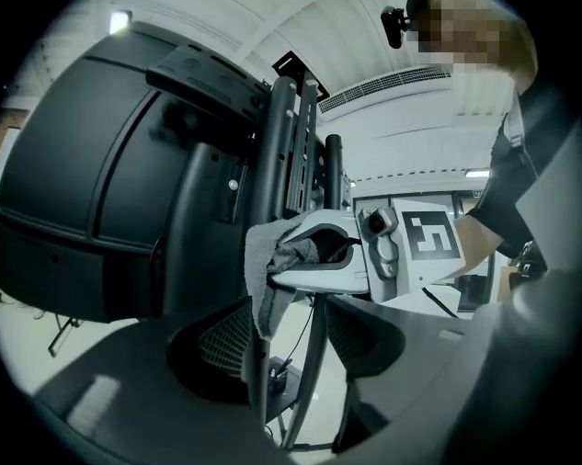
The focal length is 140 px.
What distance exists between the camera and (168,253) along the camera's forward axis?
0.548ft

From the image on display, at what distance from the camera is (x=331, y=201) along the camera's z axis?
13.24 inches

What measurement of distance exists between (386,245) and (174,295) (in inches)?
11.31

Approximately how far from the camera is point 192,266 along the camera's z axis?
186 millimetres

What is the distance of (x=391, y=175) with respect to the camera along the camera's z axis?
276.1 centimetres

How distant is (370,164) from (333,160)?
2.908 metres

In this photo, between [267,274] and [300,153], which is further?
[300,153]

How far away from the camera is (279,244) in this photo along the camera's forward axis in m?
0.122

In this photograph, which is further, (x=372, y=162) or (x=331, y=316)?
(x=372, y=162)

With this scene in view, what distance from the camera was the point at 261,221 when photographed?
0.161 m

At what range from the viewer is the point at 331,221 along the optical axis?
5.83 inches

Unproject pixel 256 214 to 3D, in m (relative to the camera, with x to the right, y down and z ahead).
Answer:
(-0.041, -0.021, 0.162)

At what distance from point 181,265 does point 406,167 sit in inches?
143.79

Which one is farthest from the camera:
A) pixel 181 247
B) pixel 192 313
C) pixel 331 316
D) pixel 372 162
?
pixel 372 162

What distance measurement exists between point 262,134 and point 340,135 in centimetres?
190.0

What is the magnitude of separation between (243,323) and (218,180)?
22.0 centimetres

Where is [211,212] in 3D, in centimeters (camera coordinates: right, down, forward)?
(-12.9, -3.2, 20.8)

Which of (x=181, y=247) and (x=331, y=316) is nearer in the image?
(x=331, y=316)

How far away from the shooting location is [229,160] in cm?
22.3

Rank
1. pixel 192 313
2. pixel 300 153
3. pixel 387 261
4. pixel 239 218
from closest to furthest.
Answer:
1. pixel 192 313
2. pixel 387 261
3. pixel 239 218
4. pixel 300 153

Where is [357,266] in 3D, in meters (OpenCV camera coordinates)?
(0.064, 0.033, 0.125)

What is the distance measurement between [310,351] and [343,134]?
2092 millimetres

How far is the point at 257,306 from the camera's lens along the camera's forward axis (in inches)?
4.51
